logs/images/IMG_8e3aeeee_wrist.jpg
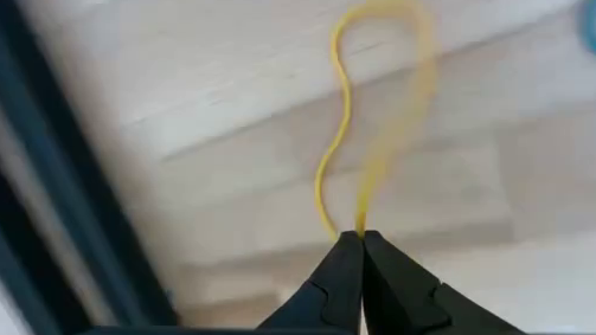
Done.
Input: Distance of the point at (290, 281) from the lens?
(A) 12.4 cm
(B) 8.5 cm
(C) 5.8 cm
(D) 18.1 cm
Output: (D) 18.1 cm
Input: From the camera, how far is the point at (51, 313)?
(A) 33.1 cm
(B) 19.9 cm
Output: (B) 19.9 cm
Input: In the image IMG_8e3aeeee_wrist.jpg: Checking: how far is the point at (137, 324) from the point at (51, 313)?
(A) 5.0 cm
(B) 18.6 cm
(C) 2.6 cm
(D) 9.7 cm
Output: (A) 5.0 cm
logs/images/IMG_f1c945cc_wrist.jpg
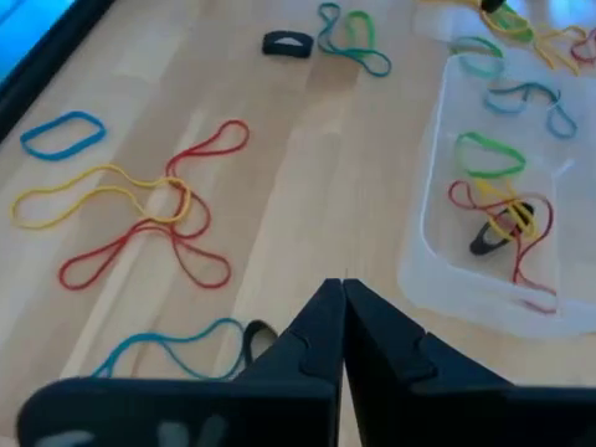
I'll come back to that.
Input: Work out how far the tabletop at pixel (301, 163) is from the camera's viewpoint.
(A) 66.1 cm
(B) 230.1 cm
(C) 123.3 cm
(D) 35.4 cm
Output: (D) 35.4 cm
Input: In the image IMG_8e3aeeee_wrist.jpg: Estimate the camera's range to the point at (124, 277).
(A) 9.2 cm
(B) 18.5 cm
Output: (B) 18.5 cm
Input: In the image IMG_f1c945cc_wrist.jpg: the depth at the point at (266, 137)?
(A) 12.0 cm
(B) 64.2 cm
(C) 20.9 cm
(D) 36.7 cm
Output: (D) 36.7 cm
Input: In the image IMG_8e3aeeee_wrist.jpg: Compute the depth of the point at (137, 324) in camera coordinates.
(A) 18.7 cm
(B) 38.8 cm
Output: (A) 18.7 cm
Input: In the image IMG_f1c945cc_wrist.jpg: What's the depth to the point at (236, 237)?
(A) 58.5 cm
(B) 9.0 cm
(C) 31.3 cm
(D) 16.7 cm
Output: (C) 31.3 cm
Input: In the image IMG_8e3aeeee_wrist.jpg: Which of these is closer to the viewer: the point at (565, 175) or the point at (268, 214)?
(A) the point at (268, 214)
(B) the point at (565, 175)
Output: (B) the point at (565, 175)
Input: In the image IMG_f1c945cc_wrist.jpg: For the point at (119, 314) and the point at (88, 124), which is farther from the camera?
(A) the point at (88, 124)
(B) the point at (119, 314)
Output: (A) the point at (88, 124)
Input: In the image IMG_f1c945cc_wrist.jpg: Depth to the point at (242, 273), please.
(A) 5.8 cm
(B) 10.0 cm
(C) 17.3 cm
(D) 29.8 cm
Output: (D) 29.8 cm
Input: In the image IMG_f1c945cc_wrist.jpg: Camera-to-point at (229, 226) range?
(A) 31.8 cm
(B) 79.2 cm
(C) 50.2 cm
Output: (A) 31.8 cm
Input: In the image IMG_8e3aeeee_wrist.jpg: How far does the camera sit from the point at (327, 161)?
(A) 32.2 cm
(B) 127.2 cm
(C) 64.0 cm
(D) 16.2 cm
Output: (D) 16.2 cm
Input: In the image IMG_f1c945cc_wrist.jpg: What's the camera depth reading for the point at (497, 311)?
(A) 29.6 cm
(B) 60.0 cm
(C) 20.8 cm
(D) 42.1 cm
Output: (A) 29.6 cm
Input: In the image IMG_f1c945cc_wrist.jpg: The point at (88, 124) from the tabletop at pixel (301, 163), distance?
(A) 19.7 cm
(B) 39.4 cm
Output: (A) 19.7 cm
